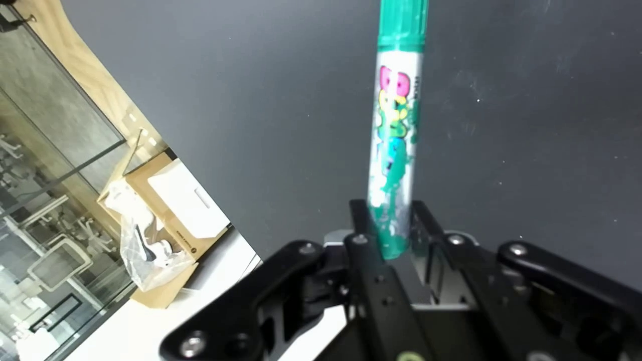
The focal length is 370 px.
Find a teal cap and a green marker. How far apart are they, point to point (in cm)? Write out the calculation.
Teal cap: at (403, 22), depth ≈ 13.8 cm
Green marker: at (394, 125), depth ≈ 14.8 cm
Gap in the image plane ≈ 3.7 cm
Depth gap = 14.8 − 13.8 = 1.0 cm
Distance = √(gap in the image plane² + depth gap²) = √(3.7² + 1.0²) = 3.8 cm
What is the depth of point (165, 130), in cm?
69.0
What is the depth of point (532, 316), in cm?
8.3
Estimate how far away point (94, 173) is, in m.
4.21
